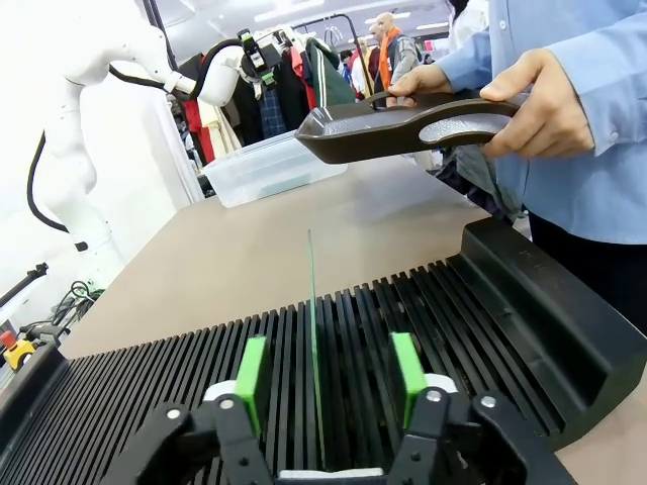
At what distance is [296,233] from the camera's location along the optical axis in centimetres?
50.8

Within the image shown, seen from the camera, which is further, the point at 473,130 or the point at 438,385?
the point at 473,130

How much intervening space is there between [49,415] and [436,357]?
0.318 meters

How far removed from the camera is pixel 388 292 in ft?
0.899

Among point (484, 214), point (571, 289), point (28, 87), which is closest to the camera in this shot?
point (571, 289)

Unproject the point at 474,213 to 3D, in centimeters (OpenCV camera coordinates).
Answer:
(17.4, -4.2, 39.5)

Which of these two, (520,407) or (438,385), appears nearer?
(438,385)

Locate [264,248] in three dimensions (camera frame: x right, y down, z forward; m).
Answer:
(-0.082, -0.003, 0.497)

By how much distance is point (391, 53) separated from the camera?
117.61 inches

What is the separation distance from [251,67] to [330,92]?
108.7cm

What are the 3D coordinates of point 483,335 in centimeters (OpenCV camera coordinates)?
(9.3, 5.0, 19.4)

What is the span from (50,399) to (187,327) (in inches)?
6.53

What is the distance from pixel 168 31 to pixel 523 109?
4826mm

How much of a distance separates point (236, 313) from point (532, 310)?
10.60 inches

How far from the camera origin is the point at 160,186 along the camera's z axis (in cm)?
185.5

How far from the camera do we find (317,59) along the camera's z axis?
1.716m

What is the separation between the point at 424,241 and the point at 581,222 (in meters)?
0.188

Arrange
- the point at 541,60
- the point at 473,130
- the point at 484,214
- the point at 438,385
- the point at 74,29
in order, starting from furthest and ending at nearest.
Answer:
the point at 74,29 > the point at 484,214 > the point at 473,130 > the point at 541,60 > the point at 438,385

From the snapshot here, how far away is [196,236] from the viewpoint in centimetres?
66.5

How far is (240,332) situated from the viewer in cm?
28.5

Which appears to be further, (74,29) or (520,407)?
(74,29)

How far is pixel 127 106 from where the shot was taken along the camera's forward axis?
1679 millimetres

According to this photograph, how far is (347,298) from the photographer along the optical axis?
11.14 inches
